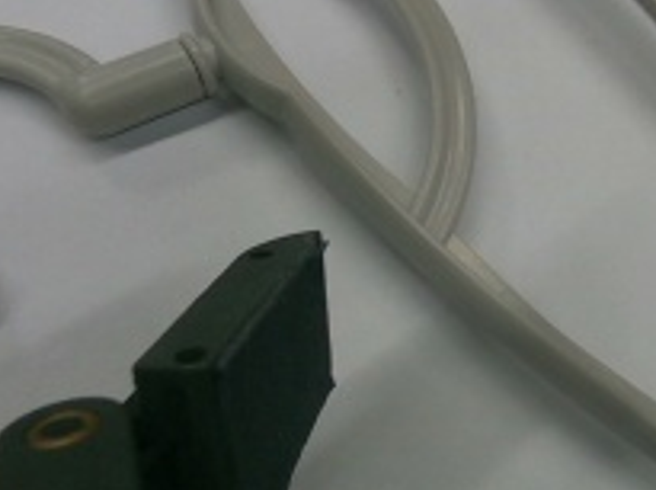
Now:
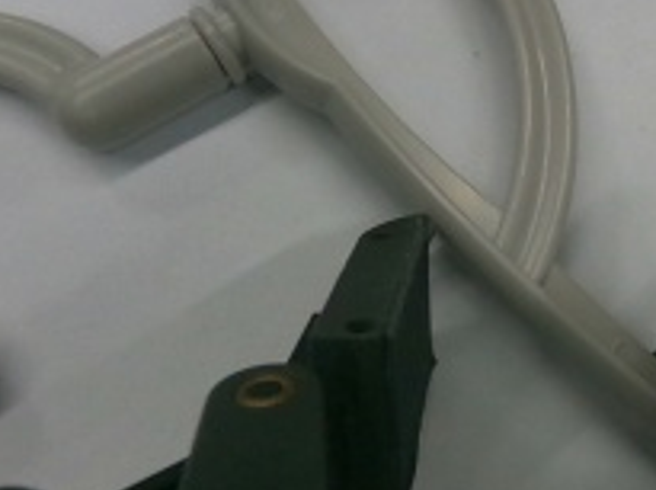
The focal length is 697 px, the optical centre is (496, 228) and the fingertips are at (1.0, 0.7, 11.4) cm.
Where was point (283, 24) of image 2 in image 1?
[251, 50]
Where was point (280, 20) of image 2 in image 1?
[248, 48]
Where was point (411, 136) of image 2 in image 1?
[346, 141]
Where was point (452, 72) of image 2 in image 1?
[381, 102]
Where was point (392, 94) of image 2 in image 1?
[333, 116]
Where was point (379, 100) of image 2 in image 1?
[323, 114]
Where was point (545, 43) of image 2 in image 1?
[454, 82]
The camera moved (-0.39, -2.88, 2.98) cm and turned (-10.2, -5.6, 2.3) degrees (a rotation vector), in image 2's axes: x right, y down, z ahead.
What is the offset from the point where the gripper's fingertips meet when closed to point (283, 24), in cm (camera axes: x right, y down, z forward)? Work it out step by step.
In image 1: (251, 50)
Lens distortion: small
Corrected for the turn = (251, 50) rotated by (10.2, 5.6, -2.3) degrees = (303, -73)
Shift in y = -73 − 24 = -97 px
Pixels from centre = -73 − 228 = -301 px
Depth = (focal length × move down − pixels from centre × move ahead) / shift = (697 × (-2.88) − (-301) × 2.98) / (-97) = (-2007.36 − (-896.98)) / (-97) = -1110.38 / (-97) = 11.4 cm
Right of the camera = (x − centre x) × depth / focal length = (283 − 496) × 11.4 / 697 = -3.5 cm
Down from the camera = (y − centre y) × depth / focal length = (24 − 228) × 11.4 / 697 = -3.3 cm
Offset = (right, down, depth) − fingertips = (-3.5, -3.3, 11.4) − (1.0, 0.7, 11.4) = (-4.5, -4.0, 0.0) cm
Between the fingers? no
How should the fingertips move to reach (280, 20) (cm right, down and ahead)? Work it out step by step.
In image 1: (248, 48)
Lens distortion: small
Corrected for the turn = (248, 48) rotated by (10.2, 5.6, -2.3) degrees = (300, -75)
Shift in y = -75 − 20 = -95 px
Pixels from centre = -75 − 228 = -303 px
Depth = (focal length × move down − pixels from centre × move ahead) / shift = (697 × (-2.88) − (-303) × 2.98) / (-95) = (-2007.36 − (-902.94)) / (-95) = -1104.42 / (-95) = 11.6 cm
Right of the camera = (x − centre x) × depth / focal length = (280 − 496) × 11.6 / 697 = -3.6 cm
Down from the camera = (y − centre y) × depth / focal length = (20 − 228) × 11.6 / 697 = -3.5 cm
Offset = (right, down, depth) − fingertips = (-3.6, -3.5, 11.6) − (1.0, 0.7, 11.4) = (-4.6, -4.2, 0.2) cm
Between the fingers? no
